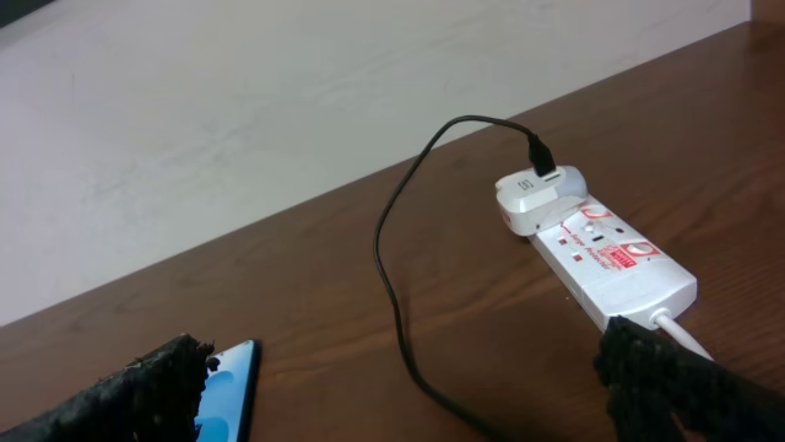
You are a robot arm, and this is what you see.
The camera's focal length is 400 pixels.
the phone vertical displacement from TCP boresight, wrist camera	down by 20 cm
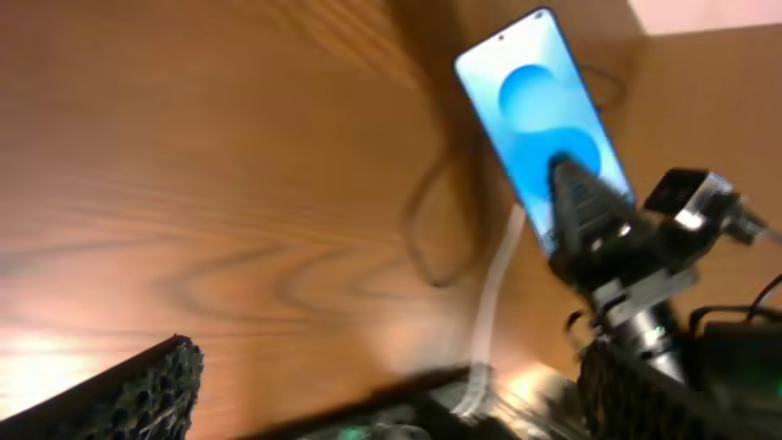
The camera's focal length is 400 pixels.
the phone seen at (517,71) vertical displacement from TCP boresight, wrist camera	up by 4 cm
